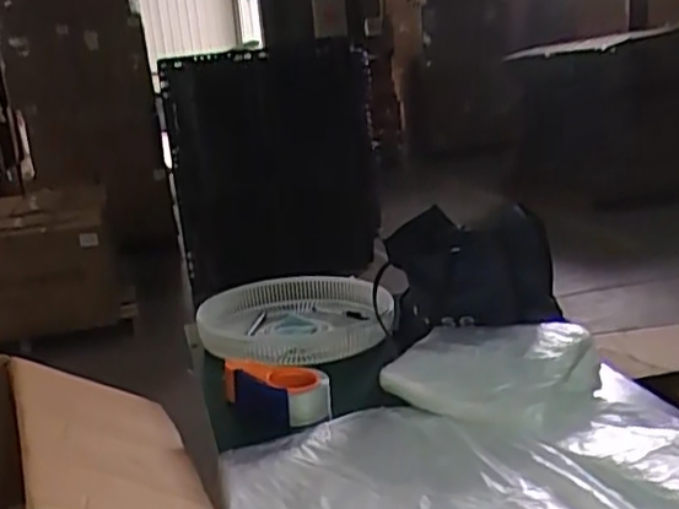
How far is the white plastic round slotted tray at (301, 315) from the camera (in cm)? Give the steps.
Opposite edges: (197, 330), (375, 315)
True size ≈ 32.3 cm
Size in the image = sqrt((375 - 197)^2 + (330 - 315)^2) = 179 px
Focal length ≈ 780 px
Depth = focal length * true size / size in the image = 780 * 32.3 / 179 = 140.7 cm
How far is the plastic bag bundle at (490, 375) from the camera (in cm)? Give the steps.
Opposite edges: (379, 382), (600, 373)
True size ≈ 30.9 cm
Size in the image = sqrt((600 - 379)^2 + (382 - 373)^2) = 221 px
Depth = focal length * true size / size in the image = 780 * 30.9 / 221 = 109.1 cm
